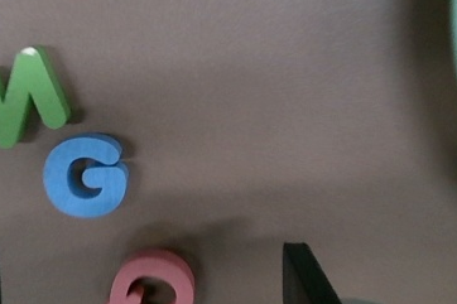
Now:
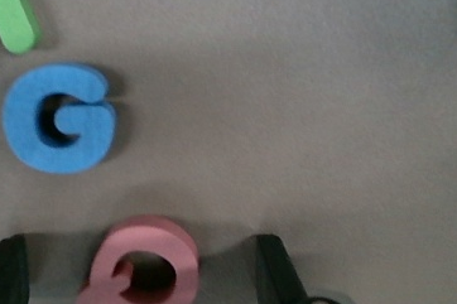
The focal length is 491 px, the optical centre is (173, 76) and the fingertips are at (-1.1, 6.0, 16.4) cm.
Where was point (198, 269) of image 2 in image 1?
[194, 291]
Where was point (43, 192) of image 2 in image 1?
[74, 231]
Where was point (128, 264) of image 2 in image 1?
[139, 286]
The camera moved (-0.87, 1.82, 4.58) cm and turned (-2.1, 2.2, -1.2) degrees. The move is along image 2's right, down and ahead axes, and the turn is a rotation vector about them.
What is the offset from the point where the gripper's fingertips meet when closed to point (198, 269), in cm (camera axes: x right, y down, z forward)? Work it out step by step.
In image 1: (194, 291)
Lens distortion: small
With the camera's turn undone = (194, 291) rotated by (2.1, -2.2, 1.2) degrees = (171, 270)
Shift in x = 171 − 198 = -27 px
Pixels from centre = 171 − 173 = -2 px
Depth = (focal length × move right − pixels from centre × move ahead) / shift = (491 × (-0.87) − (-2) × 4.58) / (-27) = (-427.17 − (-9.16)) / (-27) = -418.01 / (-27) = 15.5 cm
Right of the camera = (x − centre x) × depth / focal length = (198 − 173) × 15.5 / 491 = 0.8 cm
Down from the camera = (y − centre y) × depth / focal length = (269 − 76) × 15.5 / 491 = 6.1 cm
From the fingertips = (right, down, depth) − fingertips = (0.8, 6.1, 15.5) − (-1.1, 6.0, 16.4) = (1.9, 0.1, -0.9) cm
Would closing now pinch that exact spot? yes
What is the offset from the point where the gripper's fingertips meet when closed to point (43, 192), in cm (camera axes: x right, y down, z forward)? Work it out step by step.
In image 1: (74, 231)
Lens distortion: small
With the camera's turn undone = (74, 231) rotated by (2.1, -2.2, 1.2) degrees = (52, 210)
Shift in y = 210 − 192 = 18 px
Pixels from centre = 210 − 76 = 134 px
Depth = (focal length × move down − pixels from centre × move ahead) / shift = (491 × 1.82 − 134 × 4.58) / 18 = (893.62 − 613.72) / 18 = 279.9 / 18 = 15.5 cm
Right of the camera = (x − centre x) × depth / focal length = (43 − 173) × 15.5 / 491 = -4.1 cm
Down from the camera = (y − centre y) × depth / focal length = (192 − 76) × 15.5 / 491 = 3.7 cm
From the fingertips = (right, down, depth) − fingertips = (-4.1, 3.7, 15.5) − (-1.1, 6.0, 16.4) = (-3.0, -2.3, -0.9) cm
Would closing now pinch that exact spot? no
